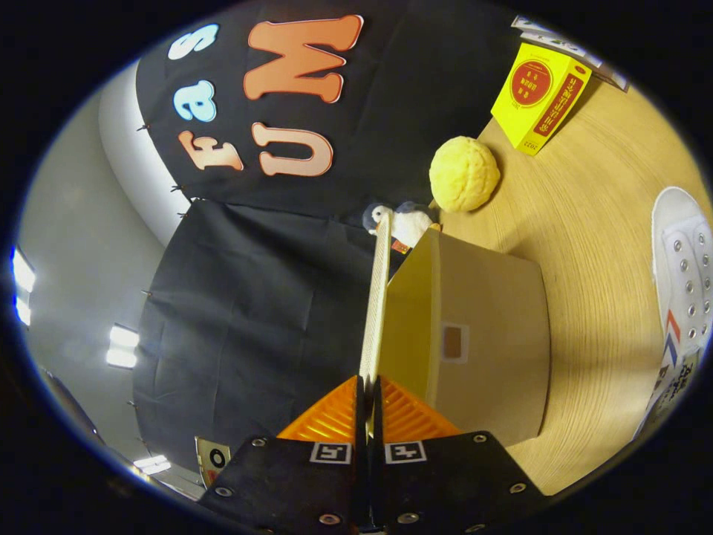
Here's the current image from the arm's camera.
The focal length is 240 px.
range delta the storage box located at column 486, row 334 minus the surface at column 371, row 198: -80.5 cm
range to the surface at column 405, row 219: 65.1 cm
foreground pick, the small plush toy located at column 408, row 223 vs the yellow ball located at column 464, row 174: the yellow ball
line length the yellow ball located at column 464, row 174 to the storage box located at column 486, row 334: 31.9 cm
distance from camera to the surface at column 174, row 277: 99.1 cm
